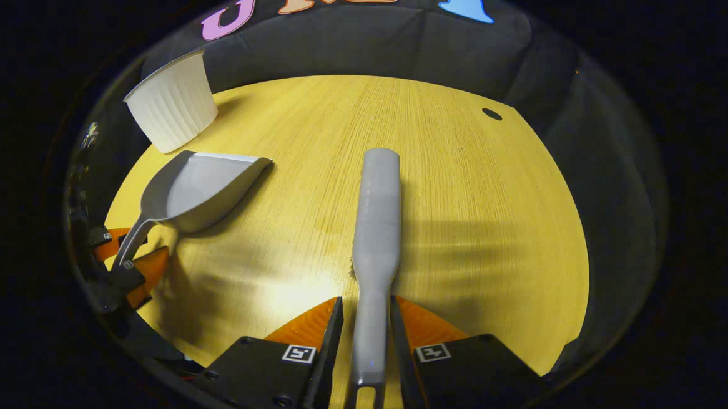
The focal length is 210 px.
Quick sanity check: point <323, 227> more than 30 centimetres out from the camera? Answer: no
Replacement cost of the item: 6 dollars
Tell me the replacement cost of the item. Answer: The replacement cost of the item is 6 dollars.
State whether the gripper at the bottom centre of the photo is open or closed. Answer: The gripper is closed around the handle of a grey object.
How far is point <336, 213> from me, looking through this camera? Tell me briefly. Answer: 19 centimetres, roughly.
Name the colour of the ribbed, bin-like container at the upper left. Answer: White
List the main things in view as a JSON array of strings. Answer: ["dustpan", "white ribbed container", "long grey handled object", "wooden table", "orange and black gripper fingers", "colourful letters", "dark backdrop"]
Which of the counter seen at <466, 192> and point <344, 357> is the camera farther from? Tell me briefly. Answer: Probably the counter seen at <466, 192>.
